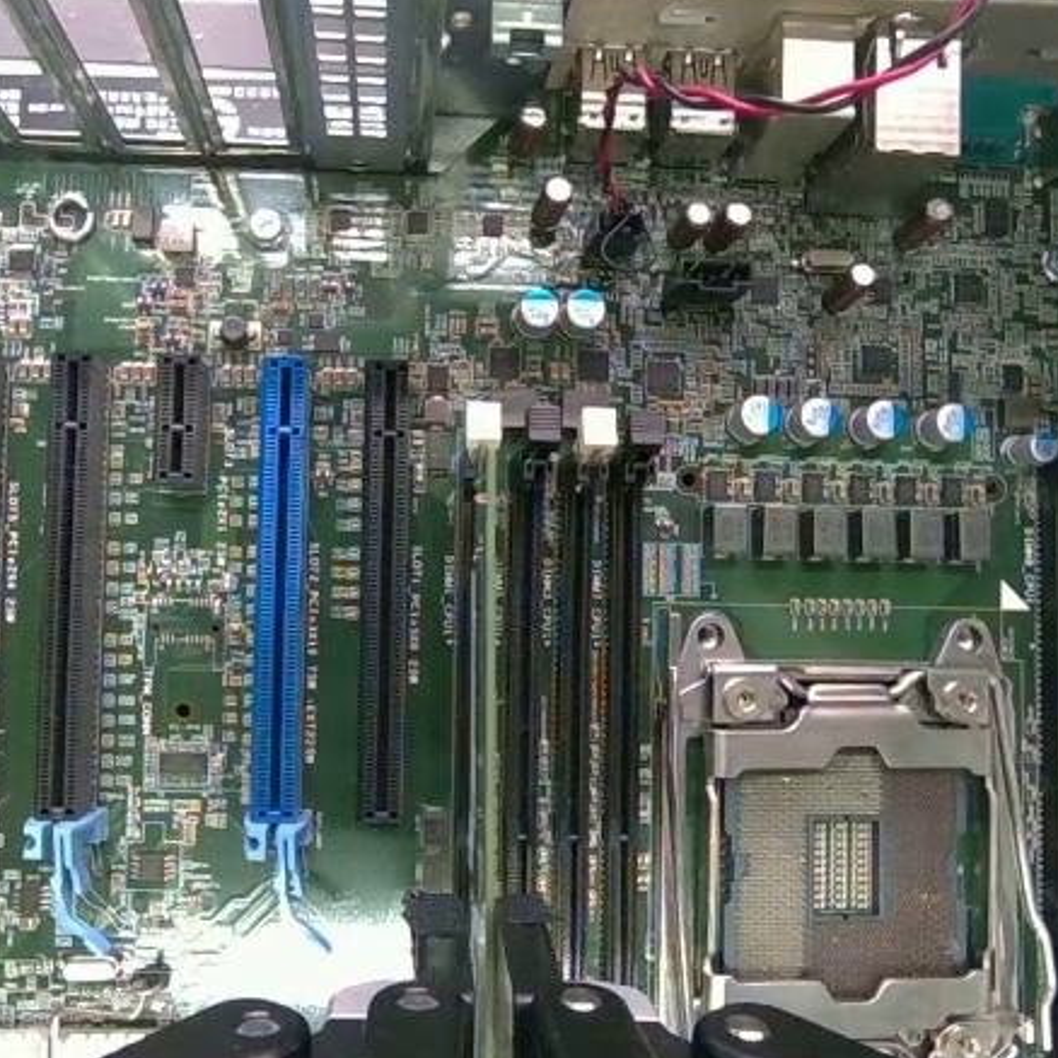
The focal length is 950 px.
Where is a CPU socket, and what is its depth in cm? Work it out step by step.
Pixel: (846, 849)
Edge pixels: (664, 848), (1028, 855)
Apparent span = √((1028 - 664)² + (855 - 848)²) = 364 px
Real span ≈ 7.7 cm
Depth = focal length × real span / apparent span = 950 × 7.7 / 364 = 20.1 cm
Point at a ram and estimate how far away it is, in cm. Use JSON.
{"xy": [486, 684], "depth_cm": 19.5}
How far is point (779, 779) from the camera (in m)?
0.196
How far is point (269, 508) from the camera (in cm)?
18.9
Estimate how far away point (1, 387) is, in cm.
19.0
